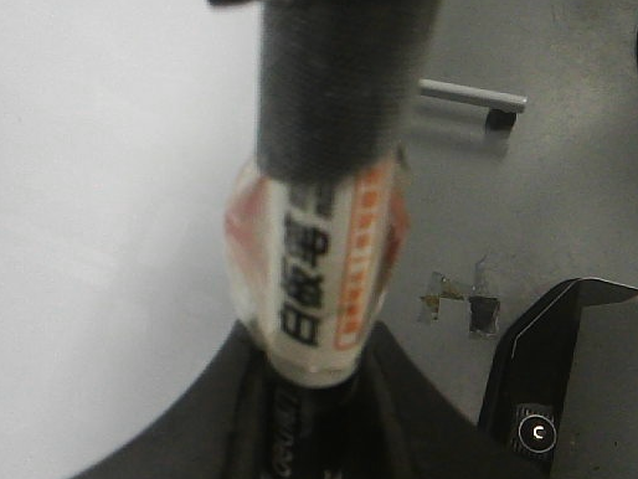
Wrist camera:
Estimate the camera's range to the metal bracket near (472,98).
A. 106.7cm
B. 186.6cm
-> A
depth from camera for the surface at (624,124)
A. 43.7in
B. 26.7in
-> A
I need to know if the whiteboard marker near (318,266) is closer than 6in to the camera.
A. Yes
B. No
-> A
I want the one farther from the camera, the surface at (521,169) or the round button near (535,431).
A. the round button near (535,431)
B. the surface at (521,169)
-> B
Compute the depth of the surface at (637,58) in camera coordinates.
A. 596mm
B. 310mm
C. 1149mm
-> C
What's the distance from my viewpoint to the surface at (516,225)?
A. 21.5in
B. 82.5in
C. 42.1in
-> C
